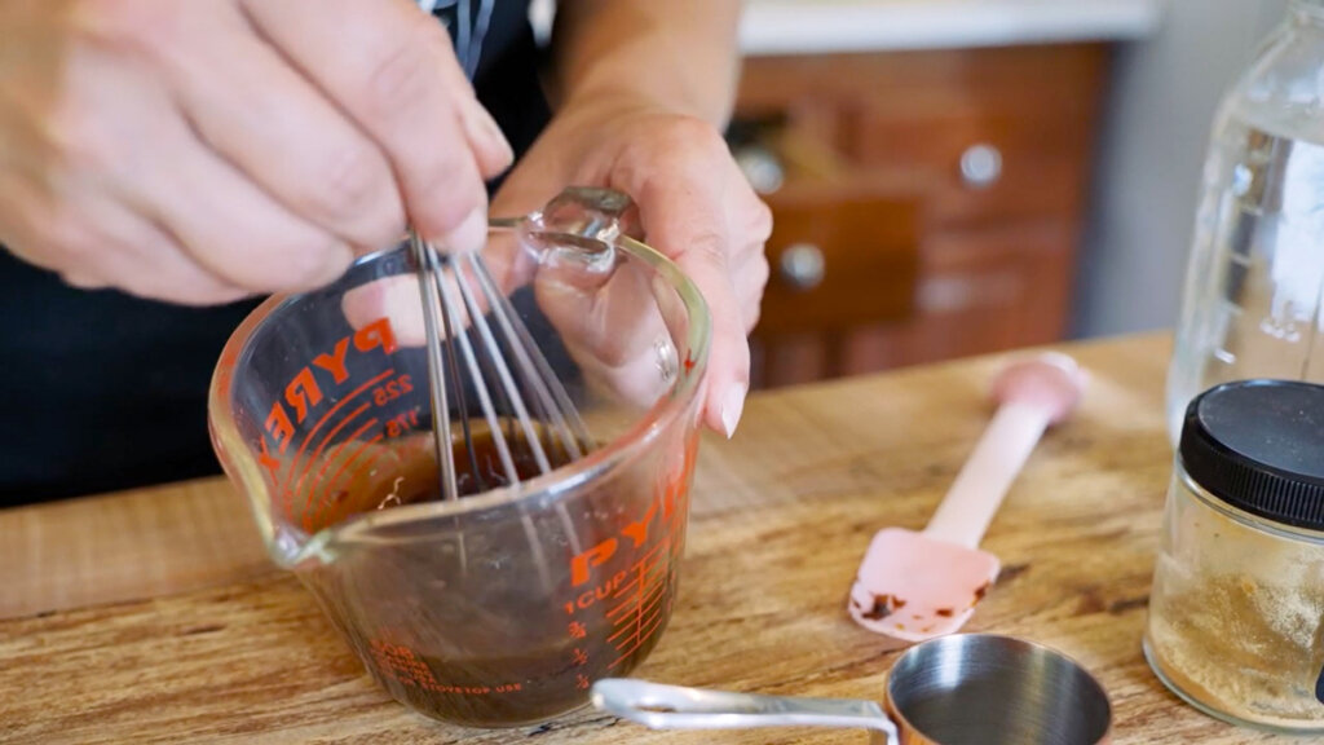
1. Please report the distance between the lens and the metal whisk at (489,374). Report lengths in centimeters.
44.4 centimeters.
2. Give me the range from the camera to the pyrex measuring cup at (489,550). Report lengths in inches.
14.5 inches.
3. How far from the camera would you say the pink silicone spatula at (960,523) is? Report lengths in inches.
18.5 inches.
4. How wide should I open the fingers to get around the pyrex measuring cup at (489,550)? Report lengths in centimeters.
9.8 centimeters.
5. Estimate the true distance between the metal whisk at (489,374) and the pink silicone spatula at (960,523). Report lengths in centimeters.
11.8 centimeters.
